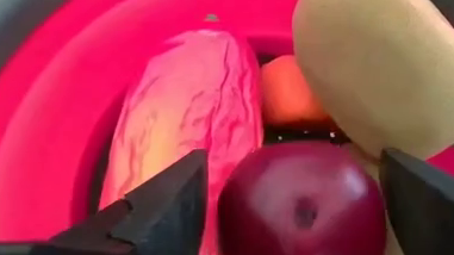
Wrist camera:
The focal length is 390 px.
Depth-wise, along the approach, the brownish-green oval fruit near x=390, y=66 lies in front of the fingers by 1.2 cm.
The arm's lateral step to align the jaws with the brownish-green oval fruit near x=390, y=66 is 2.9 cm to the right.
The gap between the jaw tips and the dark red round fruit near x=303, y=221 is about 2.2 cm.
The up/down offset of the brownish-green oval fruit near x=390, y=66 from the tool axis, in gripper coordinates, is 2.5 cm up.
